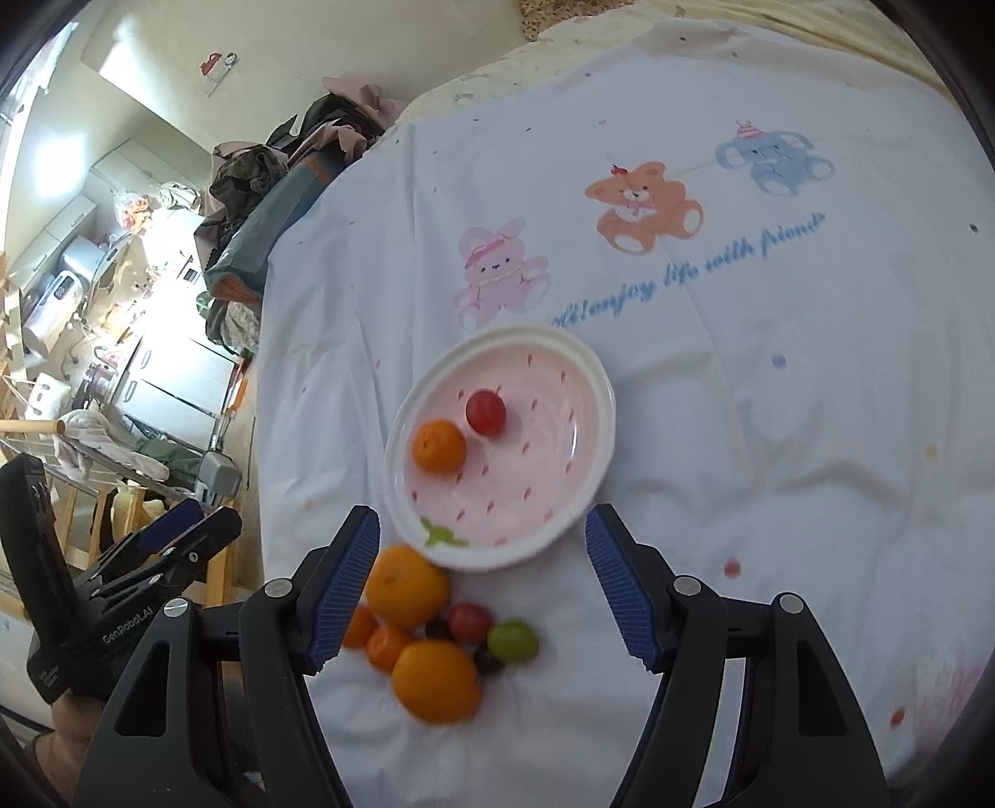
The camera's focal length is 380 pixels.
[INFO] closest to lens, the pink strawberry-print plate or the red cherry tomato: The pink strawberry-print plate.
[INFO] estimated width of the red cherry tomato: 34 mm.
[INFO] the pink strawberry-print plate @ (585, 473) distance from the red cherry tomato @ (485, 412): 93 mm.
